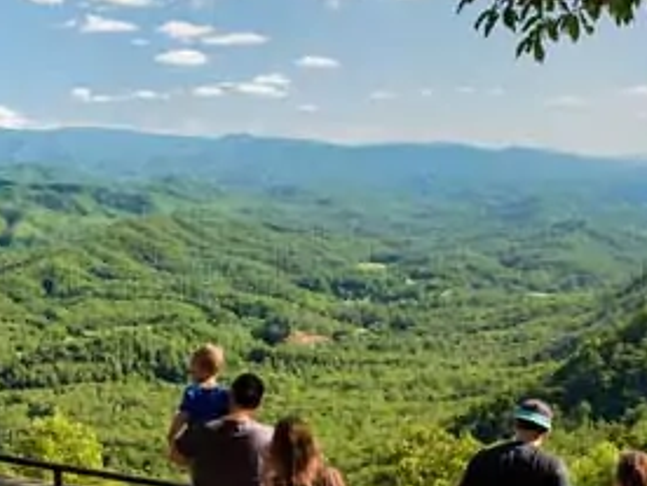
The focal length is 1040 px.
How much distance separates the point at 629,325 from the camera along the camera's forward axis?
80.4 meters

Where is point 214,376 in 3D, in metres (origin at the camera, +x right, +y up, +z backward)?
(-0.61, -0.73, -5.69)

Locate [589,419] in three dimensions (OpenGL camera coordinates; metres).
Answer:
(13.46, -8.99, -55.65)

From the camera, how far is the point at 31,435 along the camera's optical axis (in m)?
26.4

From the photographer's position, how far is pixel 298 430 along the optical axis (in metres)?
5.01

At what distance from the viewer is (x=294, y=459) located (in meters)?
4.96

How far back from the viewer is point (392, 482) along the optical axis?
31381 mm

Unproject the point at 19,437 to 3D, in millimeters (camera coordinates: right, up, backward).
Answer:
(-8407, -5381, -28179)

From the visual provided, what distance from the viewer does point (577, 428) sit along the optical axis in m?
51.8

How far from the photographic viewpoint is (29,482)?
23.1ft

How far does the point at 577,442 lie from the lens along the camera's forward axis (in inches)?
1730

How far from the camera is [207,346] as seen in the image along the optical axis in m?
5.61
